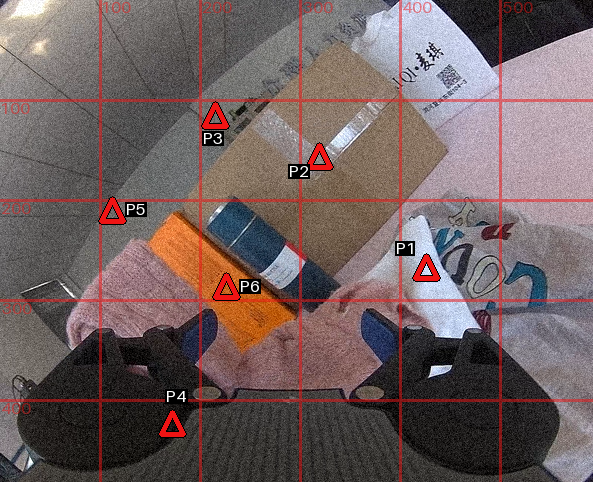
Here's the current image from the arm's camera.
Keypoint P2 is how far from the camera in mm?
About 438 mm from the camera.
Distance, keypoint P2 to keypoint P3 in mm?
Close to 4046 mm.
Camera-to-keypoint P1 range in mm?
About 201 mm from the camera.
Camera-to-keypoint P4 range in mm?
Keypoint P4 sits about 45 mm away.
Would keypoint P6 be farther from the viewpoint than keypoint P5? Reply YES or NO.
NO
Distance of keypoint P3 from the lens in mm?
Maybe 3829 mm.
